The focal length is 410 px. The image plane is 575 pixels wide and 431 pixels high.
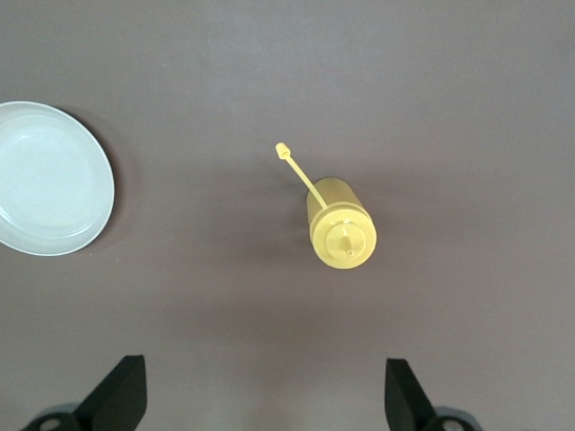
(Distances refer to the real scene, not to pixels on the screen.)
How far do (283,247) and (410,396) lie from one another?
1.474ft

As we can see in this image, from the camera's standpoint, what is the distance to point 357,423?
2.103 feet

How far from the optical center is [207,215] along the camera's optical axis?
555 mm

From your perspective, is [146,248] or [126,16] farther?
[146,248]

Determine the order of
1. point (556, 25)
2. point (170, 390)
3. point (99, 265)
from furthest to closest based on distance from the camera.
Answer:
1. point (170, 390)
2. point (99, 265)
3. point (556, 25)

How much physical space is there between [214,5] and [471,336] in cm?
57.3

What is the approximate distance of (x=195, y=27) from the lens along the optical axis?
0.495 m

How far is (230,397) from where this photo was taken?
0.631 metres

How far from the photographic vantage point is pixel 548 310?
0.586m

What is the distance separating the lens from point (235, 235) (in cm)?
56.2

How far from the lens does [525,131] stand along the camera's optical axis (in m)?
0.520

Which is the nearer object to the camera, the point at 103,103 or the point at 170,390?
the point at 103,103

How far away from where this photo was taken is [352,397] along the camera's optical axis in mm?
629

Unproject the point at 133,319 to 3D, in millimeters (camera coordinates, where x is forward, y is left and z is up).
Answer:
(598, 225, -153)

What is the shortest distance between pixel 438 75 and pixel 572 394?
53.8 cm

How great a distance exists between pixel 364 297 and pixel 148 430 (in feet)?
1.339

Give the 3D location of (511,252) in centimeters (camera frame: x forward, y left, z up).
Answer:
(56.3, -31.4, -5.2)

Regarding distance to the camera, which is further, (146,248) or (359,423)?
(359,423)

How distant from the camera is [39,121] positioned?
1.704 feet

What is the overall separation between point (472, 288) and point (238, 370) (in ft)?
1.200

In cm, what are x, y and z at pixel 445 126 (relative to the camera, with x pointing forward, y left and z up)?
(52.0, -20.4, 11.4)

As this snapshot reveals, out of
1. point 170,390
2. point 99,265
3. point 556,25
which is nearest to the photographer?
point 556,25

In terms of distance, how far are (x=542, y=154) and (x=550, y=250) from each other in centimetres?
13.8
